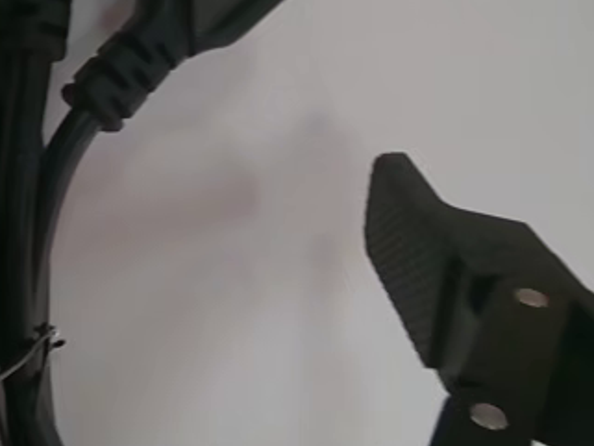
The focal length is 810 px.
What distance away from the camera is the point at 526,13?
234 mm

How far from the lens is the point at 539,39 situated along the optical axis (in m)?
0.24

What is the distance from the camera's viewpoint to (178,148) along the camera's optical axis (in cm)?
17.6

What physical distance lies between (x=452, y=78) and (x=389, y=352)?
72mm

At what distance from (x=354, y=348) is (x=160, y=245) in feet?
0.20

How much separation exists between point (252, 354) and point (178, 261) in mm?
30

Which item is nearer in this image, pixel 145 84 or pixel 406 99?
pixel 145 84

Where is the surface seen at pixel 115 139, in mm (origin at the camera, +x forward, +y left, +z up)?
(168, 39, 18)

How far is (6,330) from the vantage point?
131mm

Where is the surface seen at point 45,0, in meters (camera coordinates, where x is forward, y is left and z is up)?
(0.133, 0.044, 0.039)

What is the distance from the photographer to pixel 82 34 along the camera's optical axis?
0.16m

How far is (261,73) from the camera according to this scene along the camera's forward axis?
0.615 feet

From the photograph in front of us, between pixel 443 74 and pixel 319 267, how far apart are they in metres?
0.06

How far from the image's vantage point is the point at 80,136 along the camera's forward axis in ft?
0.49

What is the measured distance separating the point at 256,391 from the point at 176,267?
1.44 inches

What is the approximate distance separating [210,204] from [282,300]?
30 millimetres

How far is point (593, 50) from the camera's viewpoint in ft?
0.81

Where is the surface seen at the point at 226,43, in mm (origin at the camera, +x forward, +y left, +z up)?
(166, 15, 37)

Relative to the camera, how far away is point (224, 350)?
18.7 cm
